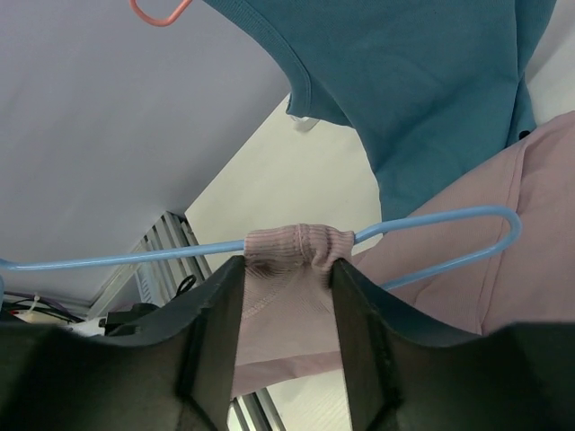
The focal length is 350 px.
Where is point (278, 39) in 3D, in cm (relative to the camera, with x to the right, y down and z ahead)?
(-1.0, -14.4, 27.8)

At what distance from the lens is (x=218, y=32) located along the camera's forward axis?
560 mm

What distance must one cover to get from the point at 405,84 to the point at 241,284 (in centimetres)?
29.7

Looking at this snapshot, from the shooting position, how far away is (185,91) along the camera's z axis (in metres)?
0.59

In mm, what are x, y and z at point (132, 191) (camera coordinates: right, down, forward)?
(-301, -53, 664)

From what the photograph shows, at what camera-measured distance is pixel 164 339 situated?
64mm

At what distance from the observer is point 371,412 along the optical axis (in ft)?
0.26

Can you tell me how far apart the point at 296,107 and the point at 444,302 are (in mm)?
251

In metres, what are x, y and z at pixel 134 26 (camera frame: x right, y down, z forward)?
(-0.225, -0.277, 0.500)

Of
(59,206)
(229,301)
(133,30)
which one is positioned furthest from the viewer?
(59,206)

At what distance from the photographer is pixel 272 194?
568 mm

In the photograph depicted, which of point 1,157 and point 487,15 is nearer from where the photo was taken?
point 487,15

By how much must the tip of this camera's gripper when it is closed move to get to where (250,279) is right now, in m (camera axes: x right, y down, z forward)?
(-0.017, 0.008, 0.013)

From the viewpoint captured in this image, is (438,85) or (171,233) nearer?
(438,85)

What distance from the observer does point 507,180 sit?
13.87 inches

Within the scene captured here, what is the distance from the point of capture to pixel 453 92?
37.0 cm

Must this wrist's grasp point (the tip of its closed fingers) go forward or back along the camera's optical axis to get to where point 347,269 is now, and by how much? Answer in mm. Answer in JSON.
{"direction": "back", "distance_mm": 24}

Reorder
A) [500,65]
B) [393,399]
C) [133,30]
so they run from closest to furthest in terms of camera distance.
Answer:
[393,399] → [500,65] → [133,30]

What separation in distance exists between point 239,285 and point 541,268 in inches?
12.43

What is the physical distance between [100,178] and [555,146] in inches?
25.91

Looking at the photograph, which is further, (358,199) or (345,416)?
(358,199)

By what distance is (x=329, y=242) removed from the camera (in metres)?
0.15

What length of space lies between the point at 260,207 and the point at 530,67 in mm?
400

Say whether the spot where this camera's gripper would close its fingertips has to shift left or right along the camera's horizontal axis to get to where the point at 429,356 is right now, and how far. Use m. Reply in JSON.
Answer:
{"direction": "right", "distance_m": 0.020}

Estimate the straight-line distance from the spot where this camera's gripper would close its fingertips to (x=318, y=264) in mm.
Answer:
13

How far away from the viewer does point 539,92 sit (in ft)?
1.26

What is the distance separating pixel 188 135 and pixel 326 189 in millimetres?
299
